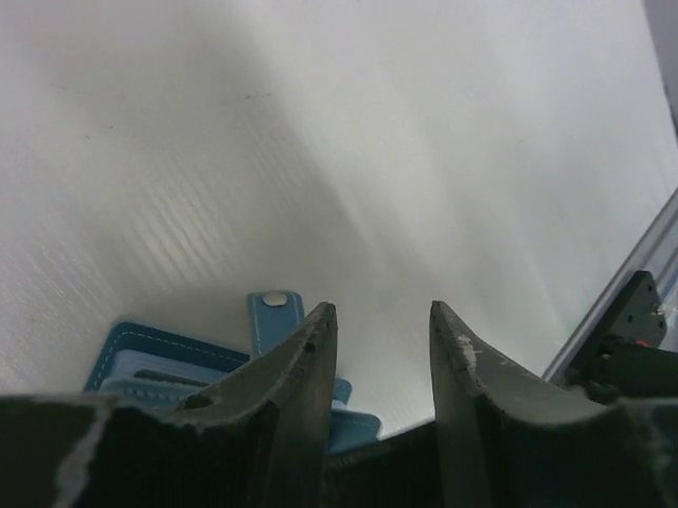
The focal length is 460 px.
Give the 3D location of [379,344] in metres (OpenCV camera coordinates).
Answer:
(0.021, 0.045, 0.227)

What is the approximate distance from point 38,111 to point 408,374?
18.8 cm

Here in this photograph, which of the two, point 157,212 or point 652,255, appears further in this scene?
point 652,255

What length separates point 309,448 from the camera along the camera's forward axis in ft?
0.316

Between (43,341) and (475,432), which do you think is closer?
(475,432)

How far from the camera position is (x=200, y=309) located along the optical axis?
18.3 cm

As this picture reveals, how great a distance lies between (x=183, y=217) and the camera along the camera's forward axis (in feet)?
0.588

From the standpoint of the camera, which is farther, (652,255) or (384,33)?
(652,255)

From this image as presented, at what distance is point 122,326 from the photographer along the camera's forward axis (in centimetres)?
16.9

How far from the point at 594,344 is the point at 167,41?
317 mm

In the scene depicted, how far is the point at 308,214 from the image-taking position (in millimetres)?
205

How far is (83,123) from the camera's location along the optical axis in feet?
0.533

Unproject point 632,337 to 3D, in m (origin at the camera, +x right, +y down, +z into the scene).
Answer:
(0.230, 0.065, 0.334)

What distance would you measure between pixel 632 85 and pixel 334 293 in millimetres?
313

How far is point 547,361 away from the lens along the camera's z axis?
0.971 ft

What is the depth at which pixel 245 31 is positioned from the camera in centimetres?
18.8

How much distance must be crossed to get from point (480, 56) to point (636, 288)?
0.732 feet
